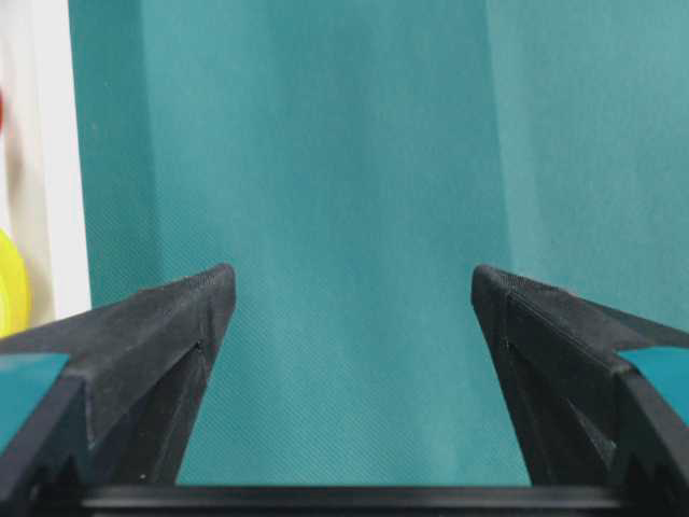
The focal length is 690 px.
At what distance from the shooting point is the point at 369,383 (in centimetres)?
24.1

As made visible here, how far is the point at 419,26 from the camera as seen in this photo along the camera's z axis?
0.812 feet

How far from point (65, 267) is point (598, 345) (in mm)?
155

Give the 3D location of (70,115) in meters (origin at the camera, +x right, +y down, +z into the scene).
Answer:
(-0.079, -0.042, 0.206)

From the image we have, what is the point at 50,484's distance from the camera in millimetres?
88

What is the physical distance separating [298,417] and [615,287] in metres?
0.121

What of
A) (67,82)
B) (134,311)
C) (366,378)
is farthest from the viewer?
(366,378)

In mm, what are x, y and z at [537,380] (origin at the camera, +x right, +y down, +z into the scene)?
(41, 25, 136)

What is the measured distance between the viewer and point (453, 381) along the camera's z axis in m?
0.241

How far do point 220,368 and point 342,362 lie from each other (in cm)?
4.3

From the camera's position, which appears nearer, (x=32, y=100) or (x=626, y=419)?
(x=626, y=419)

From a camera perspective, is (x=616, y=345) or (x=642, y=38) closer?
(x=616, y=345)

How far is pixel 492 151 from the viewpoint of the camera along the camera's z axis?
0.245 m

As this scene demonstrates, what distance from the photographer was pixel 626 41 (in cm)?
24.6

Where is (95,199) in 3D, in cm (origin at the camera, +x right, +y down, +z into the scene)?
(-8.4, -1.9, 24.3)

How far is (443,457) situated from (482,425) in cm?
1.8

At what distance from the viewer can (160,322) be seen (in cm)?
12.0

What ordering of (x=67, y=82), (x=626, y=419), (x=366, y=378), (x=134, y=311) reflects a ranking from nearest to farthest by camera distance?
(x=626, y=419), (x=134, y=311), (x=67, y=82), (x=366, y=378)

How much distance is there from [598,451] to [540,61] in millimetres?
164

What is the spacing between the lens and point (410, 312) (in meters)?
0.243

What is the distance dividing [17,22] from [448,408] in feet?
0.679

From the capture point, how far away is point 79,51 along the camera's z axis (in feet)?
0.804

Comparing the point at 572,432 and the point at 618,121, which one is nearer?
the point at 572,432
